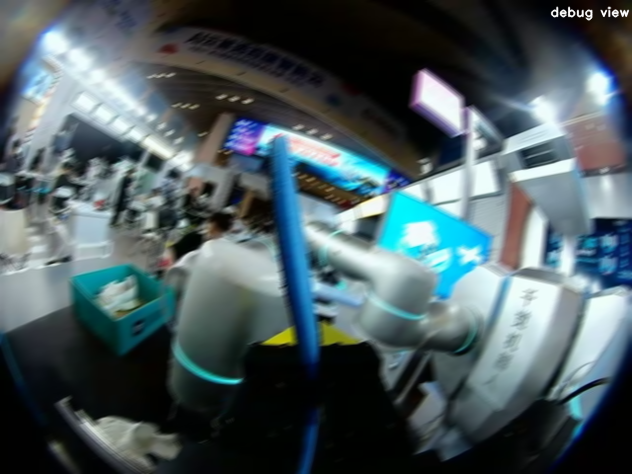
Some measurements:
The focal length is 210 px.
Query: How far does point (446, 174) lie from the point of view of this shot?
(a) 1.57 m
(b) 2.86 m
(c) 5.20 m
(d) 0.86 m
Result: (b) 2.86 m
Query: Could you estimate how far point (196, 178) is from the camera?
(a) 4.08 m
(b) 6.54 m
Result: (b) 6.54 m
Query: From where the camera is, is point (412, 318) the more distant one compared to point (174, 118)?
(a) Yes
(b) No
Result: (b) No
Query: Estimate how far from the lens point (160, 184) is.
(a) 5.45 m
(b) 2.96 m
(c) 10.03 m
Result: (a) 5.45 m
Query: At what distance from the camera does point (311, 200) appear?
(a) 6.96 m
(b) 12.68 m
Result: (a) 6.96 m
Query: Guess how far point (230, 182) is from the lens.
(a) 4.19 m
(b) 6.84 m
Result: (b) 6.84 m
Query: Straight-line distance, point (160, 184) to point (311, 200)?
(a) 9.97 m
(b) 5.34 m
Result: (b) 5.34 m
